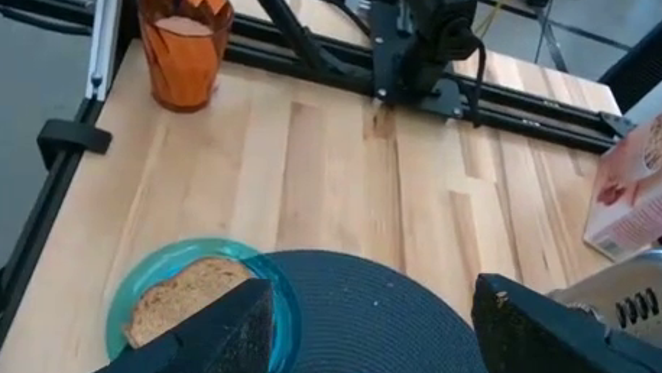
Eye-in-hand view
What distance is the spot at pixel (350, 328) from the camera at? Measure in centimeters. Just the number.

42.9

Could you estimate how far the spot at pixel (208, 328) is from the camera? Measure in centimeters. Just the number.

7.3

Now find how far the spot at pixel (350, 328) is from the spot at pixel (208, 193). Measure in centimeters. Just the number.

19.4

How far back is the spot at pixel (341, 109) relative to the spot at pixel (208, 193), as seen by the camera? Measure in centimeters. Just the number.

12.9

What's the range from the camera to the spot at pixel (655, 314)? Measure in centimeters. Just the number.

35.6

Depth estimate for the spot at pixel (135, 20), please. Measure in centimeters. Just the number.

54.6

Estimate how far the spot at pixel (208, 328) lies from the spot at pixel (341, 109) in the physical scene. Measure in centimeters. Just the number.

54.2

